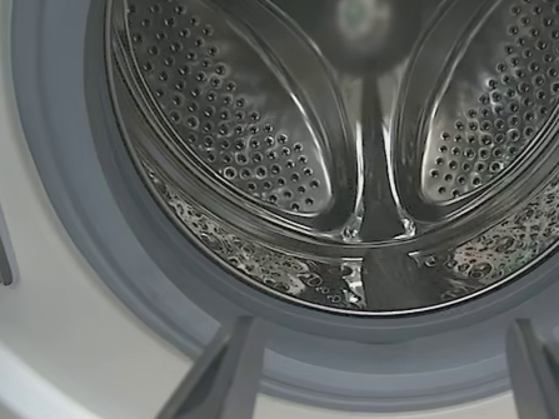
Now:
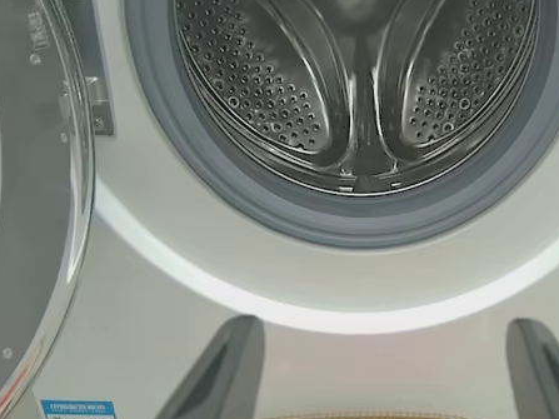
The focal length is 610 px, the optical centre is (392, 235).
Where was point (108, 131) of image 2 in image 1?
[2, 278]
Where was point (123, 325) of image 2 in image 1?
out of view
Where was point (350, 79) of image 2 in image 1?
[357, 127]
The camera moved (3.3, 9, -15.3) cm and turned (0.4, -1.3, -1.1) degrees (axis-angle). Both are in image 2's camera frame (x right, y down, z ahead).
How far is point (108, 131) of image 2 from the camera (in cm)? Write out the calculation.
In image 1: (2, 278)
Lens distortion: too large to triangulate
Depth by eye ≈ 42.3 cm
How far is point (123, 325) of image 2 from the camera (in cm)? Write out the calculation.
In image 1: out of view, so can't triangulate
Depth by eye ≈ 48.2 cm
